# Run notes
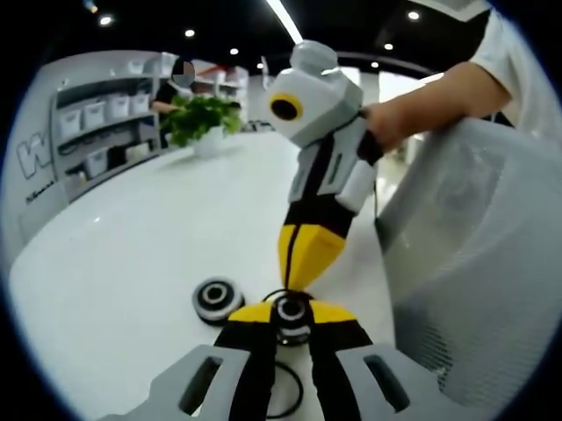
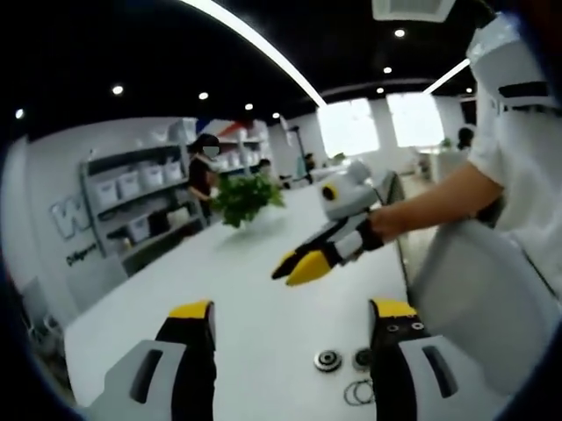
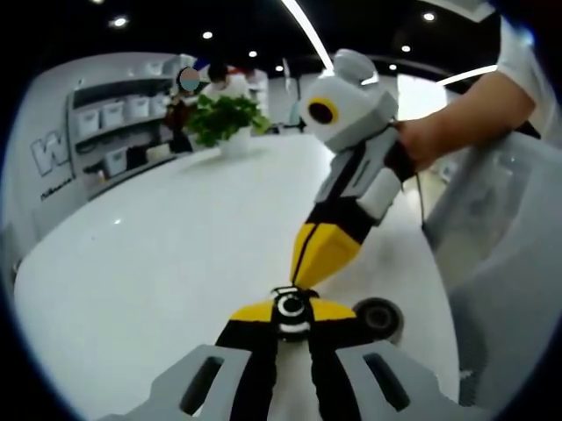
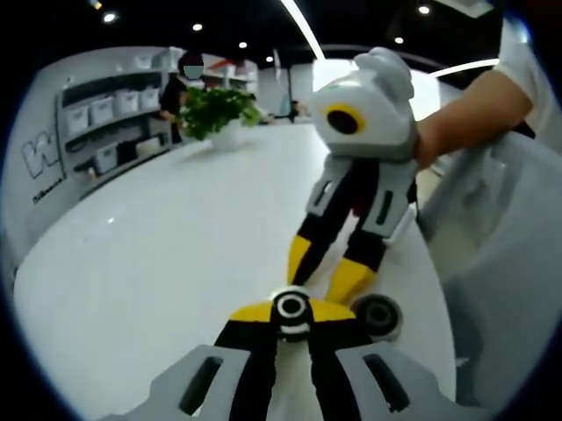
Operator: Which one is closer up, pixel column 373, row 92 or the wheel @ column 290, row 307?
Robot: That's pixel column 373, row 92.
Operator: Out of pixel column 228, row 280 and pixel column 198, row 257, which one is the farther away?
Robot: The more distant is pixel column 198, row 257.
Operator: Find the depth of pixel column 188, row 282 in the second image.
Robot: It's about 59.3 cm away.
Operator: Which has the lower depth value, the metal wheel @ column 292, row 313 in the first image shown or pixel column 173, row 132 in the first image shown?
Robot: Should be the metal wheel @ column 292, row 313 in the first image shown.
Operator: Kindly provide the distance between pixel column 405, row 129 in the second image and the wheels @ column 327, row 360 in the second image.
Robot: About 539.7 cm.
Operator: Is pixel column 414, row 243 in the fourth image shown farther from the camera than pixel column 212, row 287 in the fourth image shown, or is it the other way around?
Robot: It's pixel column 414, row 243 in the fourth image shown.
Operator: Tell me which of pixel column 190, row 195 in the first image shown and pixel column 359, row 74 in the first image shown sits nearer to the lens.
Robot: Should be pixel column 190, row 195 in the first image shown.
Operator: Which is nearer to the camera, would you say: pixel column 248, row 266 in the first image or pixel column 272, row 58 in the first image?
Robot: Closer: pixel column 248, row 266 in the first image
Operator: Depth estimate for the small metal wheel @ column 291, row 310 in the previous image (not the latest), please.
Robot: 11.6 cm, roughly.
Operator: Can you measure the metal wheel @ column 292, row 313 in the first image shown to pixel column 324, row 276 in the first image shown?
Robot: ~6.4 cm
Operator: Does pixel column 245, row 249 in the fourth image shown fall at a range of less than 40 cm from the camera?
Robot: yep
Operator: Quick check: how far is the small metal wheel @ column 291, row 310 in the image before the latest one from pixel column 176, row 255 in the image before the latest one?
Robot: Approximately 16.7 cm.
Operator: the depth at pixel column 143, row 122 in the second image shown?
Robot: Around 194.0 cm.
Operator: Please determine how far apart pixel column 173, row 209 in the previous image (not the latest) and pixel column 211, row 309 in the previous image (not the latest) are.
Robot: Somewhere around 27.2 cm.
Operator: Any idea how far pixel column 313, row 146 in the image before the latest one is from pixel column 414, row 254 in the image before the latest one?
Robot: About 84.4 cm.
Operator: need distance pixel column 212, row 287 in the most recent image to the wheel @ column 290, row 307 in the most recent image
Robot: About 8.2 cm apart.
